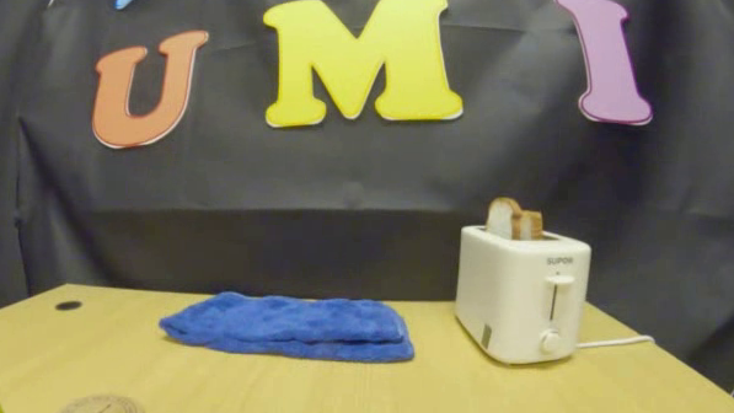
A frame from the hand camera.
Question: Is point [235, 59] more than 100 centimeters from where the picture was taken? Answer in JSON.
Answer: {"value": false}

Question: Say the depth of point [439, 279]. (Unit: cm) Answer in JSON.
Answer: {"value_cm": 67.7}

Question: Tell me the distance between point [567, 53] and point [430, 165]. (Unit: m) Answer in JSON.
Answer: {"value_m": 0.361}

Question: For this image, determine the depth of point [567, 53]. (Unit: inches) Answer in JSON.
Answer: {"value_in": 23.3}

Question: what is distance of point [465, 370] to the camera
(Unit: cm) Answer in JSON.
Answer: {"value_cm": 42.5}

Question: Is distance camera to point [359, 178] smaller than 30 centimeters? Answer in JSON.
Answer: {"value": false}

